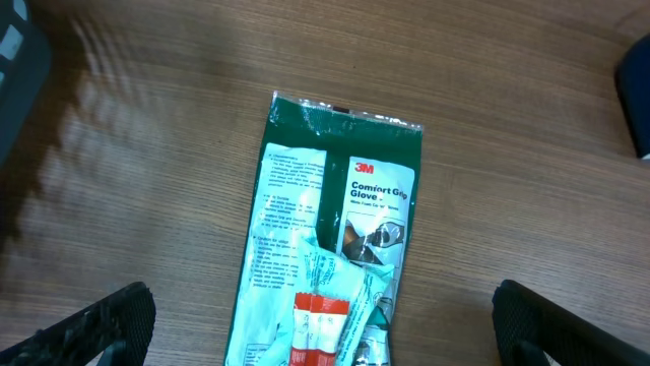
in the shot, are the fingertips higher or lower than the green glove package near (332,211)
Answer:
Lower
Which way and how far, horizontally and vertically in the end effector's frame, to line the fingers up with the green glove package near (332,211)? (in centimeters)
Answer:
0.5 cm right; 6.6 cm down
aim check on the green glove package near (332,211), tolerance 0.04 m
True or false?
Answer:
False
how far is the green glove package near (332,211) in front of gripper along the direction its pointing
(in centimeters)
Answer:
15.9 cm
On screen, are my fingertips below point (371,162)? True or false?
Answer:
True
